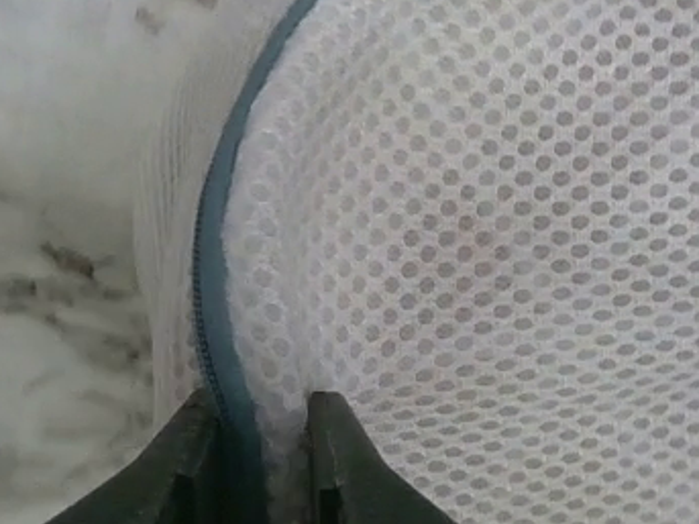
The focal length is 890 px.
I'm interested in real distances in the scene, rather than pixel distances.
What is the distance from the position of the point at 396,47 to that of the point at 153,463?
0.256 feet

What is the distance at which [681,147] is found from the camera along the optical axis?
158 millimetres

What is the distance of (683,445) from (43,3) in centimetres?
16.4

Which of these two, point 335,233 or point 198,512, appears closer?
point 198,512

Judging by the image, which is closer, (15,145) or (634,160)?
(634,160)

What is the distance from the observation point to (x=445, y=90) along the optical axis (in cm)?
14.9

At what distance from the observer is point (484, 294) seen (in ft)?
0.504

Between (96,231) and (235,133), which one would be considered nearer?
(235,133)

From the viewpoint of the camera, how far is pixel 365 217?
0.146 m

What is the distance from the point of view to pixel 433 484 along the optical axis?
0.152 meters

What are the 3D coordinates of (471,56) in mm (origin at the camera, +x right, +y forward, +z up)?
(20, 150, 34)

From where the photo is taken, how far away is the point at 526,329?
6.13 inches

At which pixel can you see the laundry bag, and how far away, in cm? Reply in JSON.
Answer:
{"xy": [596, 208], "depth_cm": 15.6}

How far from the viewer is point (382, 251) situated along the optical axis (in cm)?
14.8

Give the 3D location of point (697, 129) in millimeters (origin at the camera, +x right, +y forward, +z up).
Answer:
(61, 158, 23)

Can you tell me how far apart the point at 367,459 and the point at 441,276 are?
0.050 meters

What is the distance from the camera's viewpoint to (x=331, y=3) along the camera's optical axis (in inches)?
5.42

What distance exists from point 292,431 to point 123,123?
0.351 feet
